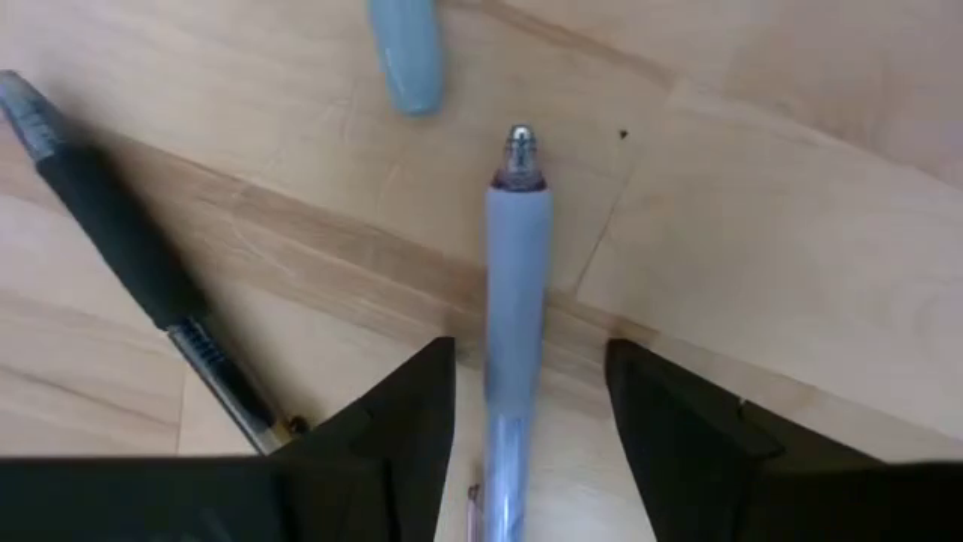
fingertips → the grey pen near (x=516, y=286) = 1 in
